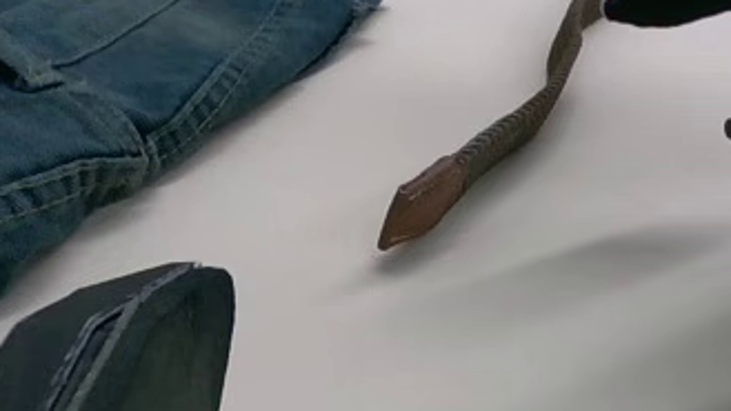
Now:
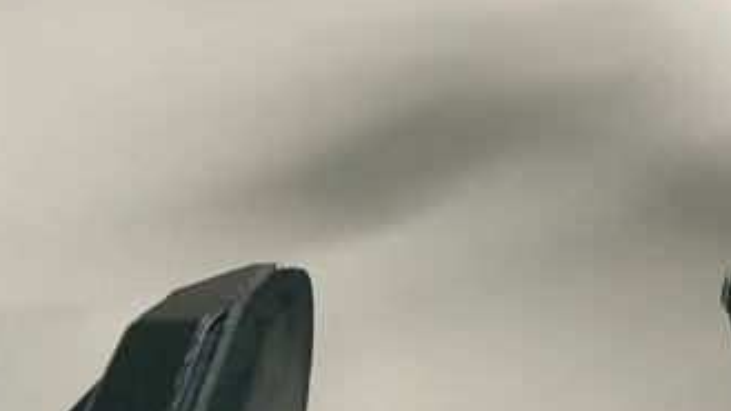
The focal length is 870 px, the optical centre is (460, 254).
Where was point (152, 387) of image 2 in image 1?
on the gripper
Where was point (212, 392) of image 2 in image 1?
on the gripper
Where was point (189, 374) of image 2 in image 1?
on the gripper
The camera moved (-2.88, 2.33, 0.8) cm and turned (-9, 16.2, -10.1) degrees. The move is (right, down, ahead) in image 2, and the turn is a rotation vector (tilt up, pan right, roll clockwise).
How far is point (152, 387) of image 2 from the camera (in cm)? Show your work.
Match in image 1: it moves with the camera, so can't triangulate
Depth by eye ≈ 6.3 cm
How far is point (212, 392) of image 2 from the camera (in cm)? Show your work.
Match in image 1: it moves with the camera, so can't triangulate
Depth by eye ≈ 6.4 cm
